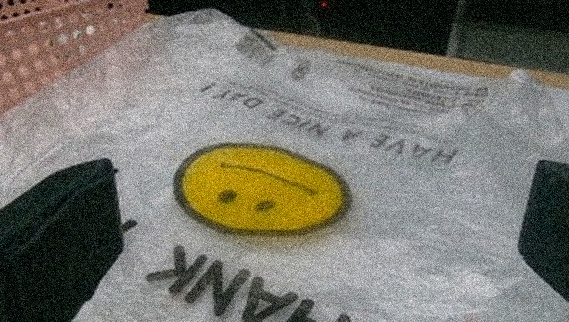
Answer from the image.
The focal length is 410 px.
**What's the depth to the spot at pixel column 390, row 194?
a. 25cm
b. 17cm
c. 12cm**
a

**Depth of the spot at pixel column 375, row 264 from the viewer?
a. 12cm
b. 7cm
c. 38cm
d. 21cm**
d

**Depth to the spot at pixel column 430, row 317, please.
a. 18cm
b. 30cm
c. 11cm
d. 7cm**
a

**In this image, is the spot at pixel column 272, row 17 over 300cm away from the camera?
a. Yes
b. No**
b

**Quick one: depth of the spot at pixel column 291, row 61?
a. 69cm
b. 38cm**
b

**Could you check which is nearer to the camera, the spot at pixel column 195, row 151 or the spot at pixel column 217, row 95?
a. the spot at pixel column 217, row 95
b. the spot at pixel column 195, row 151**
b

